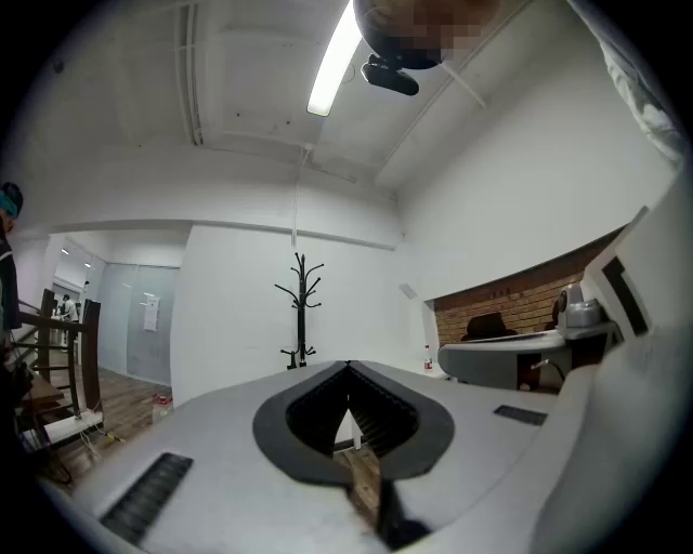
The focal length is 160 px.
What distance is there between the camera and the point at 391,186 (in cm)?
244.6

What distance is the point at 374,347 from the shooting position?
1.642 metres

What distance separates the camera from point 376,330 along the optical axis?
5.651 feet

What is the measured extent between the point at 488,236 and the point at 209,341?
264.9cm

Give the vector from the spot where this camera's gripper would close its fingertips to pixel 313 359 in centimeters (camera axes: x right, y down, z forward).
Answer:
(-31.6, 70.2, 126.8)

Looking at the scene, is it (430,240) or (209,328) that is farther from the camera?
(430,240)

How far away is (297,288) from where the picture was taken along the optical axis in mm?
1540

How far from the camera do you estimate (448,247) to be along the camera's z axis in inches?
63.98

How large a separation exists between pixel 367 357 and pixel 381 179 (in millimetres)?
2504

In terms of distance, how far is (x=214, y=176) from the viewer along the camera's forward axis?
1466 millimetres

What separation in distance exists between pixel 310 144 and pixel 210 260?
66.84 inches

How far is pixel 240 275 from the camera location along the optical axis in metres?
1.361

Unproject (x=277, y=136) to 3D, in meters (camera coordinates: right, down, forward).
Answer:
(-0.838, -1.692, 1.520)

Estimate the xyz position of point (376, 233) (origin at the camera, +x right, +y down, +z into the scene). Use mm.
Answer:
(384, -585, 2115)

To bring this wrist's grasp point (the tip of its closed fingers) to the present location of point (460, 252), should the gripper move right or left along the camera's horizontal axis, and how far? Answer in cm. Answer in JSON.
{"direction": "right", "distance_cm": 117.0}

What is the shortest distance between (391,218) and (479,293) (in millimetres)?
1581

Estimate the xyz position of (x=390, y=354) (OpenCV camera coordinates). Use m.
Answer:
(0.478, 0.864, 1.689)

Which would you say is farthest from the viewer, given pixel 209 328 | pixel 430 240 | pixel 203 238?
pixel 430 240

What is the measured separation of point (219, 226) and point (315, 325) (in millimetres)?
1421

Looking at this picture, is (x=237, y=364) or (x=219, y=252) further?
(x=219, y=252)

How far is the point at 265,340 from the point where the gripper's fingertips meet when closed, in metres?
1.454

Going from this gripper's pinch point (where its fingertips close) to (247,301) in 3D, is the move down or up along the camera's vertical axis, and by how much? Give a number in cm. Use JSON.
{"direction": "down", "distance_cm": 16.5}

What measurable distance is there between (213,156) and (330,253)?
212.3cm

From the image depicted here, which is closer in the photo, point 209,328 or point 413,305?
point 209,328

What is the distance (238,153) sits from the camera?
1.685m

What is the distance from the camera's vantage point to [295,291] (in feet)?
4.995

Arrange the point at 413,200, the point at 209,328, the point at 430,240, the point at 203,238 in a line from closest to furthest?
the point at 209,328, the point at 203,238, the point at 430,240, the point at 413,200
